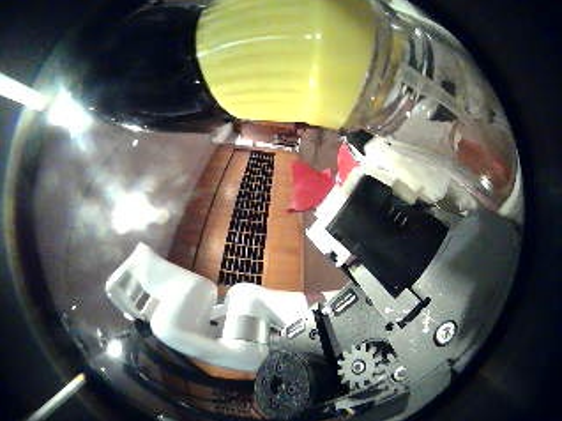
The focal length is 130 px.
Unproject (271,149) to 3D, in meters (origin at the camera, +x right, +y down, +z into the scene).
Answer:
(-0.301, -1.895, 3.989)

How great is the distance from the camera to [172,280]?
185 mm

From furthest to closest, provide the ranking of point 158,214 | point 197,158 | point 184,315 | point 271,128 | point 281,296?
point 271,128 → point 197,158 → point 158,214 → point 281,296 → point 184,315

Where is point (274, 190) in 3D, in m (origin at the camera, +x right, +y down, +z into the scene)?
(-0.152, -0.501, 3.325)

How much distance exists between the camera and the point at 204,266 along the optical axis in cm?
239.4

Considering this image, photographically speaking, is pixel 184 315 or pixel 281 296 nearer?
pixel 184 315

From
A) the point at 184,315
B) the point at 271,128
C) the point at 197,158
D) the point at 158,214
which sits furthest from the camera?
the point at 271,128

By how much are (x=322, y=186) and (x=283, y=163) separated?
299.8cm

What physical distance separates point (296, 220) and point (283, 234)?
1.424 ft

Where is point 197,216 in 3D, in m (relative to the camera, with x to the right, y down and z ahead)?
(-1.927, 0.150, 2.818)

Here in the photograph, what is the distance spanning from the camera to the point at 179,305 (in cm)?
15.2

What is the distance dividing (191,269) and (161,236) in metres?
0.936

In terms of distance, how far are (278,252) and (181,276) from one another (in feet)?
8.488

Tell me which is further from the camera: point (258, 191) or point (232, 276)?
point (258, 191)

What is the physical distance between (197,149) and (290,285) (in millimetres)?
3716

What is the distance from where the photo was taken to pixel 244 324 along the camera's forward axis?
0.171 metres

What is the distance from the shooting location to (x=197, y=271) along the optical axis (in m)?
2.327

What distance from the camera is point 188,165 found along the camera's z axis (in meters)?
2.655

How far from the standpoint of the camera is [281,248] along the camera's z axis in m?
2.720

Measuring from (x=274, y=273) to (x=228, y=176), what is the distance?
264.6cm

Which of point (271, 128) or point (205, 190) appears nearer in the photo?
point (205, 190)

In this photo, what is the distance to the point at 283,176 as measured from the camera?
354.3 centimetres

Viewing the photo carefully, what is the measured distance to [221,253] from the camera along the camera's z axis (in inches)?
100.50
